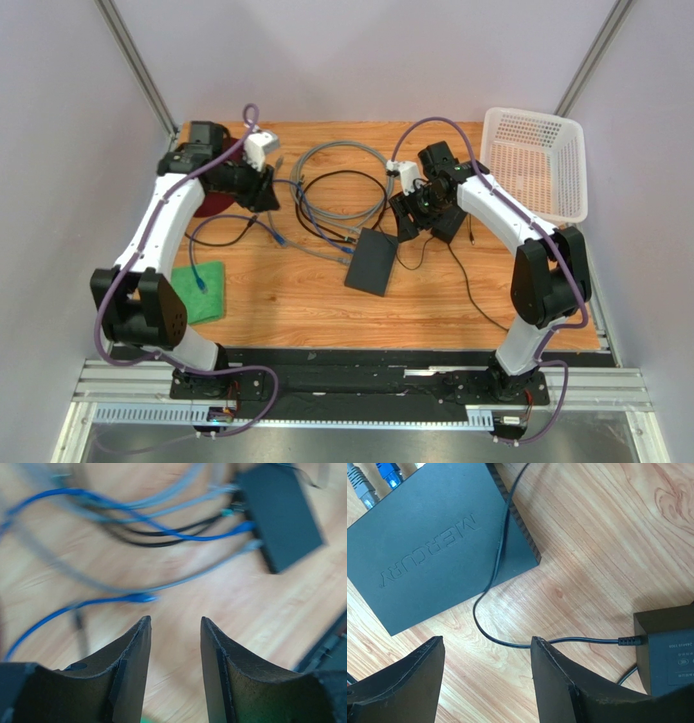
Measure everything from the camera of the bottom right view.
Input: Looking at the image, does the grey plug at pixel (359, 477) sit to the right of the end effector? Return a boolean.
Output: false
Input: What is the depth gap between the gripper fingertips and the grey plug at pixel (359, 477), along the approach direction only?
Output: approximately 0.129 m
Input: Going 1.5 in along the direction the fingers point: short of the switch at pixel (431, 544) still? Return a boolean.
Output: true
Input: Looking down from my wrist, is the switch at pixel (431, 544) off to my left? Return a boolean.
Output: true
